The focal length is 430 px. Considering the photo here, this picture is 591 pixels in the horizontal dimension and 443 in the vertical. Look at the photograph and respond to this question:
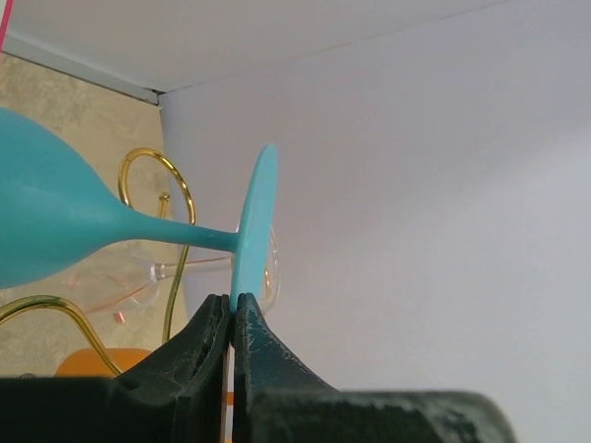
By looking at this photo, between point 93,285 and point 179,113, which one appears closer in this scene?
point 93,285

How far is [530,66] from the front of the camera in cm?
68.9

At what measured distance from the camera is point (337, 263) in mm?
775

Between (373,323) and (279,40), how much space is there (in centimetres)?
50.3

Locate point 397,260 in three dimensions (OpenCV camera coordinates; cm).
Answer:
(17.4, 6.9, 75.4)

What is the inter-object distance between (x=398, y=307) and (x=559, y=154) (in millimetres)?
347

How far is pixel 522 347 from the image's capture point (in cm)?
72.3

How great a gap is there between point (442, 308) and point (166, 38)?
61.6 centimetres

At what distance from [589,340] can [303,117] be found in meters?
0.590

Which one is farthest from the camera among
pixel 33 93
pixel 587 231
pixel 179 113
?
pixel 179 113

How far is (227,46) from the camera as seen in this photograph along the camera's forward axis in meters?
0.664

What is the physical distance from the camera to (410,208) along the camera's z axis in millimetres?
745

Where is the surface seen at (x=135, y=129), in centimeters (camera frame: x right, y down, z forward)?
(-28.2, -16.2, 72.6)

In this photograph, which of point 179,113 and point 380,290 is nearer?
point 380,290

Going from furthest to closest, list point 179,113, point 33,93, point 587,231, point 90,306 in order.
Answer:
point 179,113 > point 587,231 > point 90,306 > point 33,93

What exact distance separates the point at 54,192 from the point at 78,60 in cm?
57.7

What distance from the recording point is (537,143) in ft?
2.286

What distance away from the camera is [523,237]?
0.712 meters

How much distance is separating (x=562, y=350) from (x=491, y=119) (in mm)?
387

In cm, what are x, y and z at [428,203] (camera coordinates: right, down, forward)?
(22.2, -2.9, 73.8)

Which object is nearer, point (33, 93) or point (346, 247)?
point (33, 93)

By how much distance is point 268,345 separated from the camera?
93mm

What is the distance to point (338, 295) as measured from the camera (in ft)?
2.549
